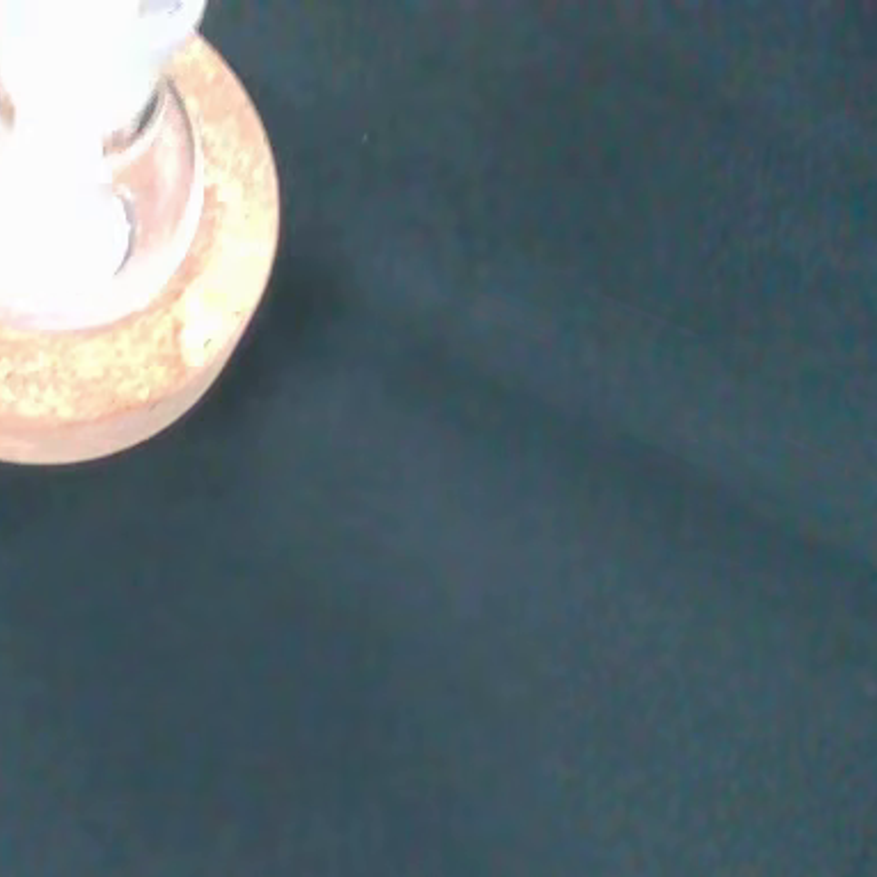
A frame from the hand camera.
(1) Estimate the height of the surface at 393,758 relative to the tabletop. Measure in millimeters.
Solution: 0
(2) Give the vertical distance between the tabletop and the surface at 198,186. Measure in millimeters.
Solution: 31
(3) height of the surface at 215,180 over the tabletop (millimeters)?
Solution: 29
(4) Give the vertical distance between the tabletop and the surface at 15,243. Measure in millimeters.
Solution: 33
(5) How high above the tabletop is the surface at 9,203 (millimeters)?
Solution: 36
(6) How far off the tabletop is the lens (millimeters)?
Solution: 248
